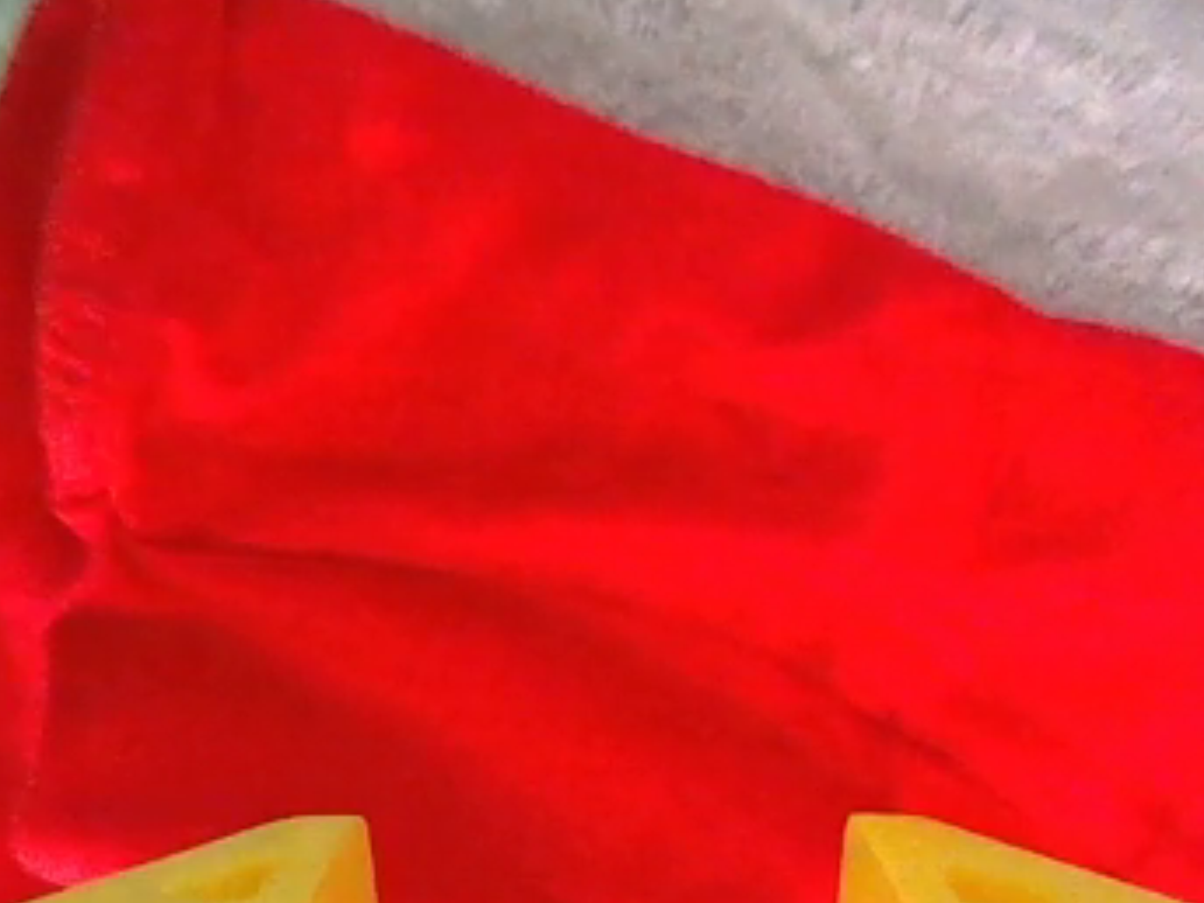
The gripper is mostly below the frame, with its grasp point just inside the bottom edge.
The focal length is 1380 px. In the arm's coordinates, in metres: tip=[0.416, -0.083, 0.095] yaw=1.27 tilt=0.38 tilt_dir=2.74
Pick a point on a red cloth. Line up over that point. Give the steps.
Red cloth: pixel (673, 442)
Spot straight below the gripper: (579, 632)
Error right in the picture: about 0.012 m
Error up in the picture: about 0.023 m
Picture right, in the arm's axes = (cos(yaw), sin(yaw)) = (cos(1.27), sin(1.27)) = (0.296, 0.955)
Picture up, in the arm's axes = (-sin(yaw), cos(yaw)) = (-0.955, 0.296)
Move = error right * picture right + error up * picture up = 0.012 * (0.296, 0.955) + 0.023 * (-0.955, 0.296) = (-0.018, 0.018) m
Goal = tip + move = (0.416, -0.083) + (-0.018, 0.018) = (0.398, -0.065) m
Distance to move = sqrt((-0.018)^2 + 0.018^2) = 0.025 m
Lined up already (within 0.02 m)? 0.025 >= 0.02, so no
